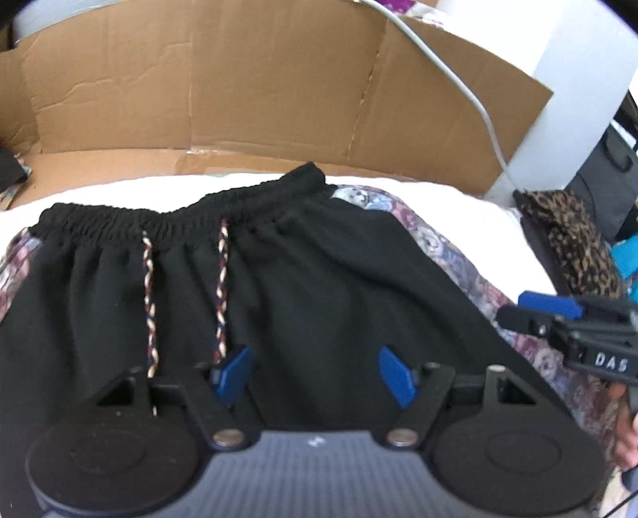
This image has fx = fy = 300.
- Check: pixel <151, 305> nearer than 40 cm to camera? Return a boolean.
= true
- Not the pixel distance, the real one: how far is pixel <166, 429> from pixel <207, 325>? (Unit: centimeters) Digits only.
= 12.7
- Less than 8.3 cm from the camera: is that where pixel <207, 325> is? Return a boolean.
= false
